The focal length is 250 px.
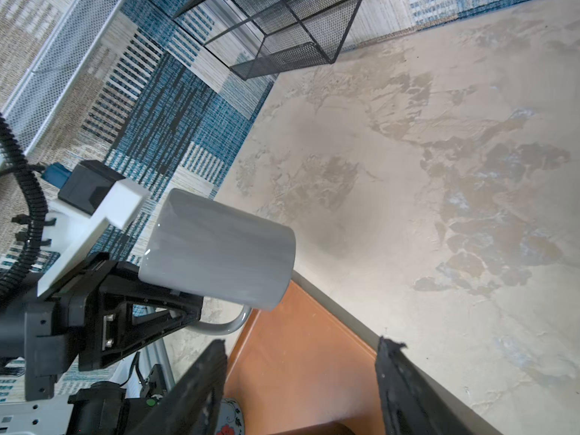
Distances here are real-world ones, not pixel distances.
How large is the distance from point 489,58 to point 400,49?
0.478ft

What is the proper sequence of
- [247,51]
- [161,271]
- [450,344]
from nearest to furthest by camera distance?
[161,271] → [450,344] → [247,51]

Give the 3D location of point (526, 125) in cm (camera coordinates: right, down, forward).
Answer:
(23.4, -8.5, 23.7)

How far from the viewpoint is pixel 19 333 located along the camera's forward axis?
0.594 ft

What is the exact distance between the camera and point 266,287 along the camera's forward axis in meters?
0.22

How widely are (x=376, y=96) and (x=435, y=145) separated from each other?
0.15 m

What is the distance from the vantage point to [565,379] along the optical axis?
16.8 cm

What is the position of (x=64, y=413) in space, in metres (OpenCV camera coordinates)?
(-0.328, 0.267, 0.389)

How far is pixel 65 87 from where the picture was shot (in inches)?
19.92

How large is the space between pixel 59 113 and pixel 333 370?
686mm

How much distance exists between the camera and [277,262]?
0.22 metres

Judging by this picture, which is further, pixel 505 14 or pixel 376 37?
pixel 376 37

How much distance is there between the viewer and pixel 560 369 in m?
0.17

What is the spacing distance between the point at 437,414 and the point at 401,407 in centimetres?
1.6

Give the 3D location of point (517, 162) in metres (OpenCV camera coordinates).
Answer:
(0.219, -0.050, 0.231)

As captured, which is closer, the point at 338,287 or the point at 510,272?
the point at 510,272

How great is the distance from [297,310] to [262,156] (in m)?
0.36

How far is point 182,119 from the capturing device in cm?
66.7

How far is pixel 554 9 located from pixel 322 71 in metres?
0.37

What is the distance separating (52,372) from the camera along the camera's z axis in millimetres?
175

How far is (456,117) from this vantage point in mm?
290

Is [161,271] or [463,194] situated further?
[463,194]

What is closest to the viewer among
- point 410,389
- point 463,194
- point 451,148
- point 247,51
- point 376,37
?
point 410,389
